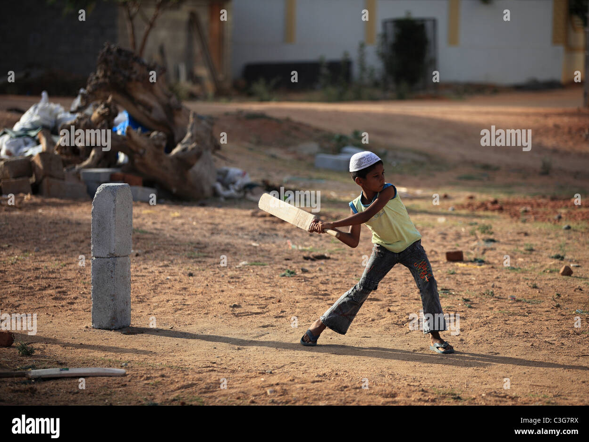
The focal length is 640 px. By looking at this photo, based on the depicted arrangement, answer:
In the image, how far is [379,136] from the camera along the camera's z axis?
18.4m

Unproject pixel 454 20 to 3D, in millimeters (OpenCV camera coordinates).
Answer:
(8179, -10281, 32572)

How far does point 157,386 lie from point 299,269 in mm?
3509

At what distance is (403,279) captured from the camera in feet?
23.4

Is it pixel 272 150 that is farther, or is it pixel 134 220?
pixel 272 150

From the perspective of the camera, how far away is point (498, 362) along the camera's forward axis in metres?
4.58

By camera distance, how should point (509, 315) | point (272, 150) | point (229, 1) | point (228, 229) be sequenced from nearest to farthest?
point (509, 315) → point (228, 229) → point (272, 150) → point (229, 1)

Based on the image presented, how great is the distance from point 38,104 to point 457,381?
11516 millimetres

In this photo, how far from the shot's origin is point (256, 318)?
5714mm

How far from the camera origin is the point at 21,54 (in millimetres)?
23235

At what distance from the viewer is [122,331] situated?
17.1 ft

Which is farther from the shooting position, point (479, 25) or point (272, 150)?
point (479, 25)

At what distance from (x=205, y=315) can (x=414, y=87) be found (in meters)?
25.8

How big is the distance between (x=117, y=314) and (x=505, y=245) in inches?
220

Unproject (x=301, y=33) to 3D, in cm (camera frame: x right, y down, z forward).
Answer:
(35, -965, 3283)

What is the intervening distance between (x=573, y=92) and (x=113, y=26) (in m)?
20.8

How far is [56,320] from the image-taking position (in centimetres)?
554

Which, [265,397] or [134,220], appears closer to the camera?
[265,397]

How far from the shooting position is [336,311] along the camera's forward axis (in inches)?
191

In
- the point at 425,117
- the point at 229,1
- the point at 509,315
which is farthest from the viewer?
the point at 229,1

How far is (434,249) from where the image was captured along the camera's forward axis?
851 cm

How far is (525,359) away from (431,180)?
10467 millimetres

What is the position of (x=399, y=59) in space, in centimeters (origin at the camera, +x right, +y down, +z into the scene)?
(480, -743, 2923)
